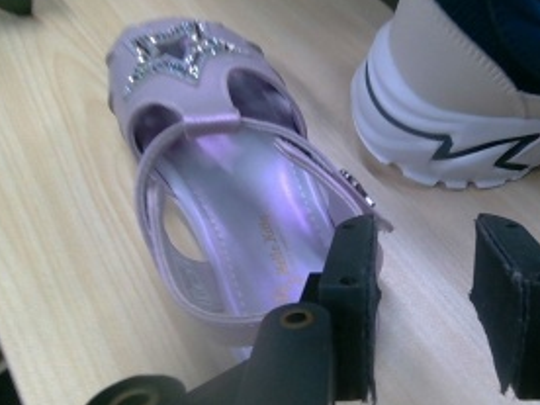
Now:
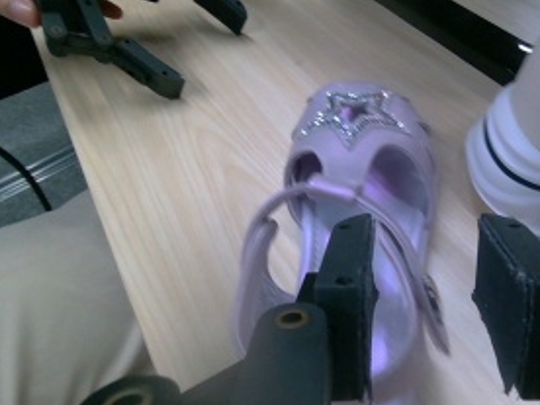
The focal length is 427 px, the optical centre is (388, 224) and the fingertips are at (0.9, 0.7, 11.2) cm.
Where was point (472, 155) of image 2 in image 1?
[355, 98]
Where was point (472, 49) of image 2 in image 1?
out of view
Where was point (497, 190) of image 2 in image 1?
[377, 134]
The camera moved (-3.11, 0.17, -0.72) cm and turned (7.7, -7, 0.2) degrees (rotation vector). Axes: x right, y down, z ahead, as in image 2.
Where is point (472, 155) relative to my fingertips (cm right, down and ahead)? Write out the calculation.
In image 1: (355, 98)
Lens distortion: small
With the camera's turn undone = (355, 98) rotated by (-7.7, 7, -0.2) degrees = (407, 159)
Shift in x = 407 - 472 = -65 px
Pixels from centre = 407 - 388 = 19 px
Depth = (focal length * move right - pixels from centre * move ahead) / shift = (427 * (-3.11) - 19 * (-0.72)) / (-65) = (-1327.97 - (-13.68)) / (-65) = -1314.29 / (-65) = 20.2 cm
Right of the camera = (x - centre x) * depth / focal length = (472 - 388) * 20.2 / 427 = 4.0 cm
Down from the camera = (y - centre y) * depth / focal length = (155 - 224) * 20.2 / 427 = -3.3 cm
From the fingertips = (right, down, depth) - fingertips = (4.0, -3.3, 20.2) - (0.9, 0.7, 11.2) = (3.1, -4.0, 9.0) cm
Is that point where the fingertips would close? no
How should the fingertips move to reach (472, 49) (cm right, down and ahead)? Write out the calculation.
In image 1: out of view, so can't triangulate
Depth: about 27.0 cm
Right of the camera = (x - centre x) * depth / focal length = (472 - 388) * 27.0 / 427 = 5.3 cm
Down from the camera = (y - centre y) * depth / focal length = (49 - 224) * 27.0 / 427 = -11.1 cm
From the fingertips = (right, down, depth) - fingertips = (5.3, -11.1, 27.0) - (0.9, 0.7, 11.2) = (4.4, -11.8, 15.8) cm
Is that point where the fingertips would close? no
